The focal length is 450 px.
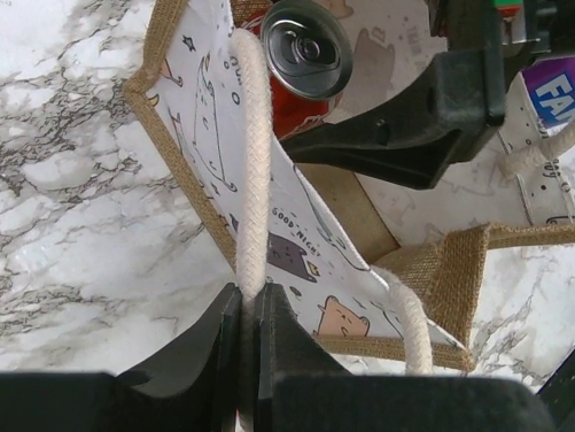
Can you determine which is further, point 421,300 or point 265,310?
point 421,300

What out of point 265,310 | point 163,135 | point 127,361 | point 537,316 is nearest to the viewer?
point 265,310

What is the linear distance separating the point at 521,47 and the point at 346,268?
103 mm

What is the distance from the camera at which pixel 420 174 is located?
0.681 feet

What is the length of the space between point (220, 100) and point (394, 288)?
113 millimetres

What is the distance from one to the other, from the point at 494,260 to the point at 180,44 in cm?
35.8

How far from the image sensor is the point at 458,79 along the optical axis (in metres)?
0.124

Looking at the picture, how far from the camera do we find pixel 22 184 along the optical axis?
261mm

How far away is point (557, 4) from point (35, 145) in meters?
0.269

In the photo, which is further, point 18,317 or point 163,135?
point 163,135

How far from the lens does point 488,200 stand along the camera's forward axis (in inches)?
10.77

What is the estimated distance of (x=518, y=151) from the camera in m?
0.247

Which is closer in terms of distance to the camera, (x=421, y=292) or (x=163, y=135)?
(x=421, y=292)

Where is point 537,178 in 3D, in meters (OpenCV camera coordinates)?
(0.134, -0.020, 0.245)

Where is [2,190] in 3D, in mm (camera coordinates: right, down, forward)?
(-165, -15, 255)

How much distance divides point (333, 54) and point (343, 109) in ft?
0.361

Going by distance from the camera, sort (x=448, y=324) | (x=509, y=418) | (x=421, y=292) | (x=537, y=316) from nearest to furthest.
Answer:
1. (x=509, y=418)
2. (x=448, y=324)
3. (x=421, y=292)
4. (x=537, y=316)

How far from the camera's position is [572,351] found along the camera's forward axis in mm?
478

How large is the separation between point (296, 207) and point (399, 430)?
0.521 feet

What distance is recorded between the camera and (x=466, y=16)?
0.141 m

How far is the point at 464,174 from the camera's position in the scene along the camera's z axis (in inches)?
11.18

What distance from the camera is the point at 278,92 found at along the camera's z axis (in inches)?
8.76

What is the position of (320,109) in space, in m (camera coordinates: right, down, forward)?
(0.017, -0.055, 0.237)
